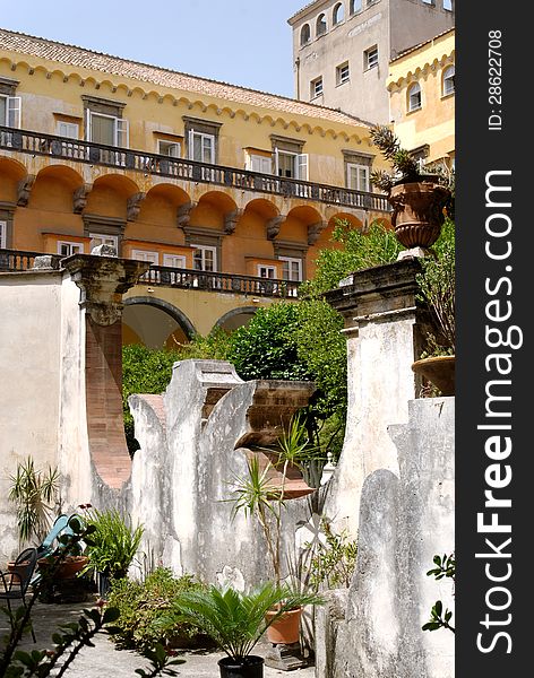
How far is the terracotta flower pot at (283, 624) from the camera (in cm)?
692.2
